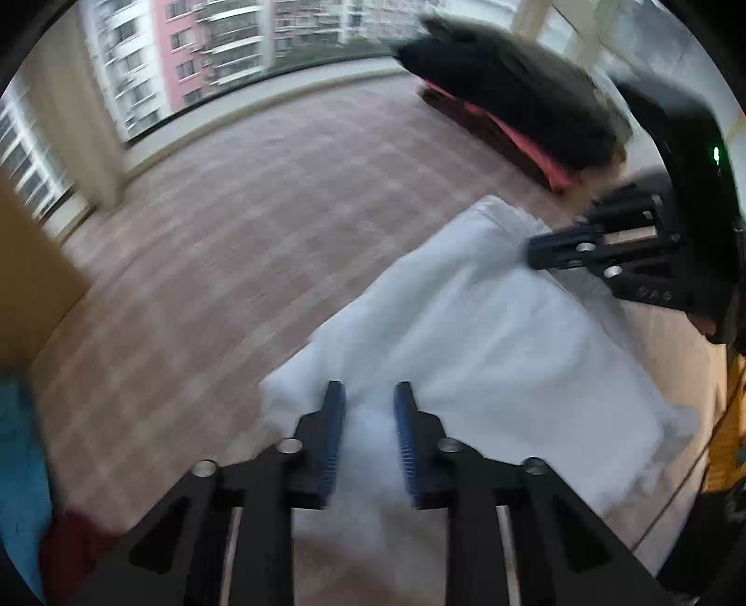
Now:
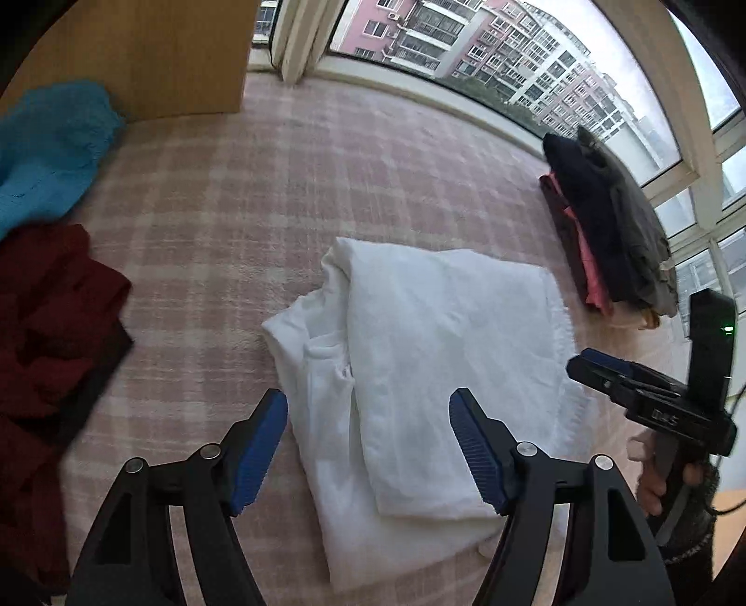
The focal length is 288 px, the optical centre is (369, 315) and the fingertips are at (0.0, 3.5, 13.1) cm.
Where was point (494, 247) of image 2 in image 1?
[429, 211]
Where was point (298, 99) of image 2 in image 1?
[130, 219]
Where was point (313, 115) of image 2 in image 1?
[152, 226]
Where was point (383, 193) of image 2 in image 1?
[273, 257]
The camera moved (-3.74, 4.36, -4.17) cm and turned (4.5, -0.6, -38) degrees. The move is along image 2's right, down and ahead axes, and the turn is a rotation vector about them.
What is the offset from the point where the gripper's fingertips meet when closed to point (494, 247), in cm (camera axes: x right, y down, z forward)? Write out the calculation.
Same point in image 1: (429, 211)
Lens distortion: too large to triangulate
Depth: about 23.3 cm
Right of the camera: about 11.1 cm
Down from the camera: about -6.0 cm
Offset = (right, down, depth) - fingertips = (11.1, -6.0, 23.3) - (0.0, 3.5, 13.1) = (11.1, -9.5, 10.2) cm
Between the fingers? no
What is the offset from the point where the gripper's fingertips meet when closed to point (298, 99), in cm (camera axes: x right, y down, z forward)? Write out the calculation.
Same point in image 1: (130, 219)
Lens distortion: too large to triangulate
Depth: about 21.0 cm
Right of the camera: about -6.8 cm
Down from the camera: about -20.5 cm
Offset = (right, down, depth) - fingertips = (-6.8, -20.5, 21.0) - (0.0, 3.5, 13.1) = (-6.8, -24.0, 7.9) cm
Between the fingers? no
